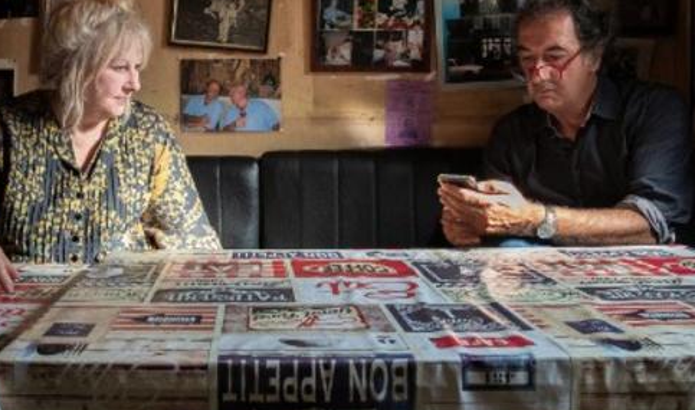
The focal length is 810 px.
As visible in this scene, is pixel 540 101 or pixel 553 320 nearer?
pixel 553 320

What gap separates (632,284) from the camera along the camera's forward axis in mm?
1322

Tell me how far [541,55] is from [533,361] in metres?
1.35

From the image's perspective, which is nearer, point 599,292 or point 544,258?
point 599,292

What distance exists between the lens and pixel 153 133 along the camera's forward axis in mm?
1894

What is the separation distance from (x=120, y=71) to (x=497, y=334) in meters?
1.17

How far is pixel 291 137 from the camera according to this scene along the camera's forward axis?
2.50 meters

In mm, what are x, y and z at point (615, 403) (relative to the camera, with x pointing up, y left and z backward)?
(-220, -296, -921)

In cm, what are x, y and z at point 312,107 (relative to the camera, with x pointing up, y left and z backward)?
(30, 11, -250)

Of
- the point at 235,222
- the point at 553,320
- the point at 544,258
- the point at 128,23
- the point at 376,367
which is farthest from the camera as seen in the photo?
the point at 235,222

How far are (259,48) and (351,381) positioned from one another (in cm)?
173

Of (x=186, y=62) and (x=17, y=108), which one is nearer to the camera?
(x=17, y=108)

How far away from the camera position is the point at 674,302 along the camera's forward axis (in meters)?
1.19

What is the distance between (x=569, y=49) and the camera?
6.84 ft

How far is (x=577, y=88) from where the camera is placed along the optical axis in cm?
210

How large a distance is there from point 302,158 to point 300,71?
0.30m

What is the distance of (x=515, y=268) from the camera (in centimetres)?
145

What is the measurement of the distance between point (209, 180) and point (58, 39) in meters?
0.67

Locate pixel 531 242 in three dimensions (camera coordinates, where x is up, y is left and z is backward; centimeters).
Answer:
(-9, -43, -190)

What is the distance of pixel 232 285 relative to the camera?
1.30 metres

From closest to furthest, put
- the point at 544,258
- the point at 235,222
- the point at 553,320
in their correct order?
1. the point at 553,320
2. the point at 544,258
3. the point at 235,222

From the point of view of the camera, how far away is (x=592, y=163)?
6.89 feet

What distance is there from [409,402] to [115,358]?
12.9 inches
